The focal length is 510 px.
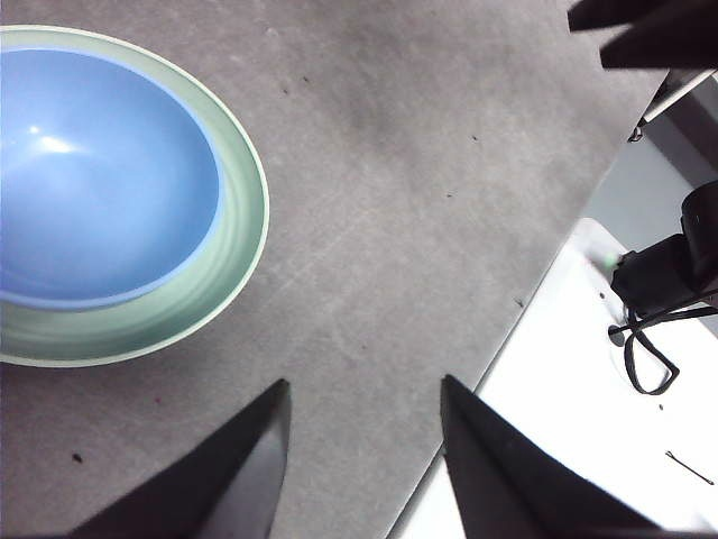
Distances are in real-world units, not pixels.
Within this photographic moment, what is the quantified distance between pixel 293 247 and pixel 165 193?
0.284ft

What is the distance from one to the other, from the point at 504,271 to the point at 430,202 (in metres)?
0.085

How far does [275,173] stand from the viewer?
0.355 m

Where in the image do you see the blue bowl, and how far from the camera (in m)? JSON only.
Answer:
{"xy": [95, 173], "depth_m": 0.289}

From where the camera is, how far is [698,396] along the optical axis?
47.9cm

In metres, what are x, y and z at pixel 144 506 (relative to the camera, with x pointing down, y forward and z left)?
(0.033, 0.072, 0.031)

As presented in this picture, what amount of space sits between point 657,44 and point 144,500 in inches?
9.01

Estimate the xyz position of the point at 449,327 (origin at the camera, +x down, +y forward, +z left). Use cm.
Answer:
(4.2, 37.6, -6.0)

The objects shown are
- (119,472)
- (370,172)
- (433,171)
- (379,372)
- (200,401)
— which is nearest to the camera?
(119,472)

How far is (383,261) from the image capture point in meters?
0.371

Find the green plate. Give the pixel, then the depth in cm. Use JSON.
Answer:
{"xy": [230, 264], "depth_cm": 28.2}

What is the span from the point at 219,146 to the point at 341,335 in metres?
0.140

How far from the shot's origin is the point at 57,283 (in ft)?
0.837

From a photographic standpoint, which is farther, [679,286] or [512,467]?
[679,286]

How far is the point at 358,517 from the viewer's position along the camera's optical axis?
0.294 m

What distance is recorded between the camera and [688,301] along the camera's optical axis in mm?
435

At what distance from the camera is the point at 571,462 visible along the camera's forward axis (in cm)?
37.8

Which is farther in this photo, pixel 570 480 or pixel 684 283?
pixel 684 283

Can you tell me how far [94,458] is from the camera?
9.69 inches
